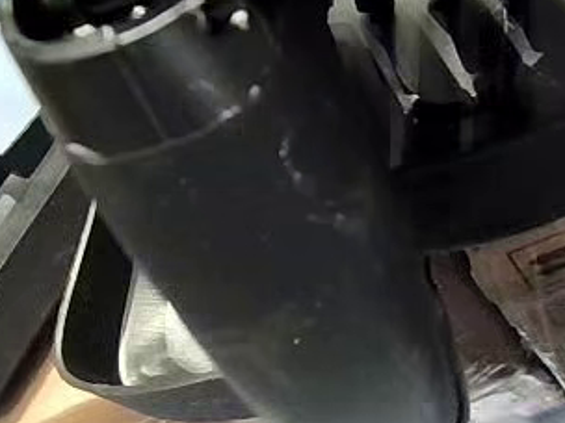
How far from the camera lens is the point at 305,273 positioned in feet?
0.238

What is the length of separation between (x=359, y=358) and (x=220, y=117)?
0.141ft

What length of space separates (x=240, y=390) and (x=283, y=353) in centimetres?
1.3

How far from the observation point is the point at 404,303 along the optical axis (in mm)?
80

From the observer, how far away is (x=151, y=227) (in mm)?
69

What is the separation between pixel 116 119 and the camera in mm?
60

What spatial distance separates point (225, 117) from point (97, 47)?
1.3 centimetres

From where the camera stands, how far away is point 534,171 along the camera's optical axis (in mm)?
113

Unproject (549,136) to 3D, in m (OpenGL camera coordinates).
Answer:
(0.055, 0.015, -0.107)

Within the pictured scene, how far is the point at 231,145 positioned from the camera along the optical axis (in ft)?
0.200

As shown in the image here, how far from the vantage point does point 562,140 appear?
10.8 cm

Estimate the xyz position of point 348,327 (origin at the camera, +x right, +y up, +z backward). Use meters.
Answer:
(0.009, -0.016, -0.079)

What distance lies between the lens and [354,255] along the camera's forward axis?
7.2cm

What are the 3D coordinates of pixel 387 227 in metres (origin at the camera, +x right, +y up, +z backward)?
(0.014, -0.002, -0.075)

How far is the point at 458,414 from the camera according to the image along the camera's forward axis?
0.332ft
